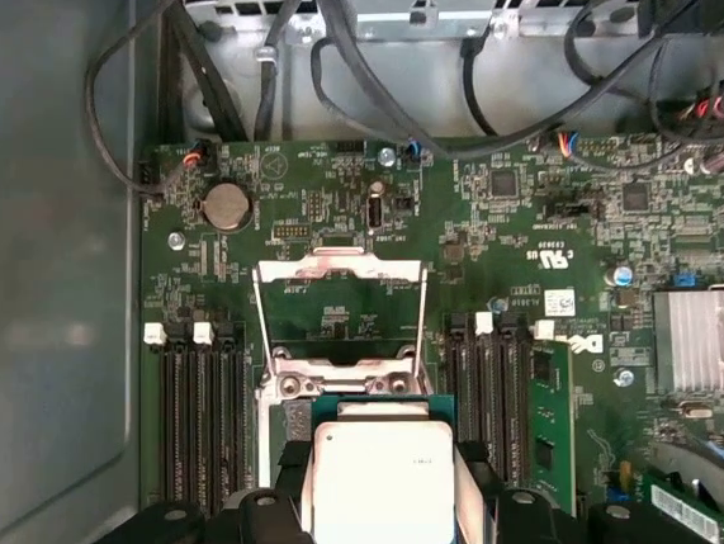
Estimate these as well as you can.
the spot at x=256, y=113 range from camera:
24.3 cm.
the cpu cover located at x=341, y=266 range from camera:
21.9 cm.
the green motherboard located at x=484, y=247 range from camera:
22.2 cm.
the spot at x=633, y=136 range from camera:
22.4 cm.
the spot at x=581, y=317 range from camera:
22.0 cm.
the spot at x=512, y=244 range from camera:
22.2 cm.
